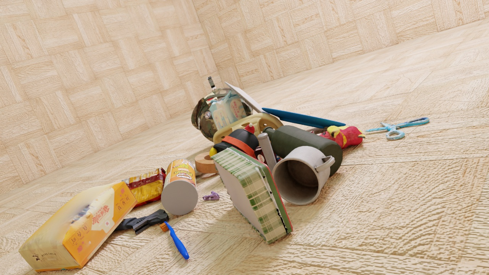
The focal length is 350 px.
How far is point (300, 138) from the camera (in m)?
0.679
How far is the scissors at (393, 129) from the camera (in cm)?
76.6
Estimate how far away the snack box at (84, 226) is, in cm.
74.0
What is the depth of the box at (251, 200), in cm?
57.5
